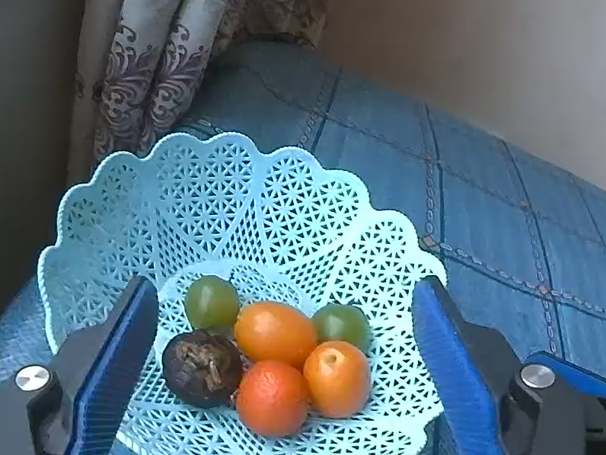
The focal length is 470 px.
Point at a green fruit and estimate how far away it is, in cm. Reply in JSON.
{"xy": [212, 304], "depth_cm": 23.0}
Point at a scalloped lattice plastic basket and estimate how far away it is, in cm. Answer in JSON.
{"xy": [279, 225], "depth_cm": 30.5}
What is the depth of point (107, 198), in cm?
24.2
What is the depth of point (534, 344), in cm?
31.5
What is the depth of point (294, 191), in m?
0.308
